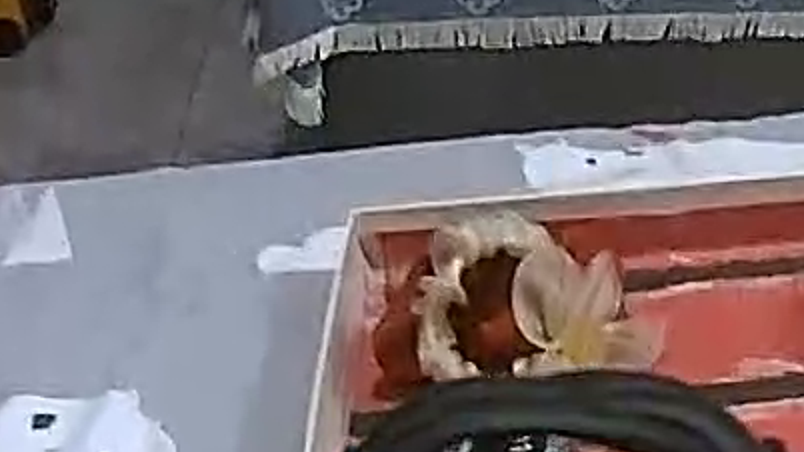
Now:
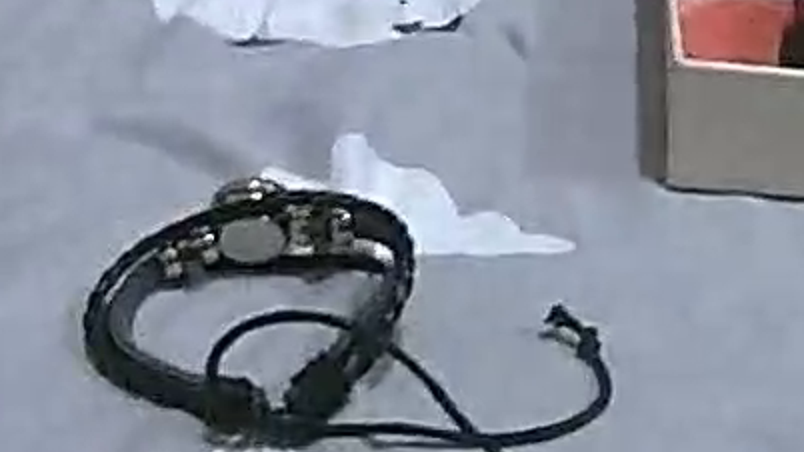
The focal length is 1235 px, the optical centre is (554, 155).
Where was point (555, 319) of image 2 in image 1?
out of view
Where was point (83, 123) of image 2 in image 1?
out of view
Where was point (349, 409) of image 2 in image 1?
out of view
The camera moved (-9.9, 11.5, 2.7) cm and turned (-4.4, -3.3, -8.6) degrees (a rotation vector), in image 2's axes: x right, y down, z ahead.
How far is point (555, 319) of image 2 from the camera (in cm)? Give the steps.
Same point in image 1: out of view, so can't triangulate
Depth ≈ 25.2 cm
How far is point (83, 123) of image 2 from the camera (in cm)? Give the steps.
Same point in image 1: out of view, so can't triangulate
Depth ≈ 31.2 cm
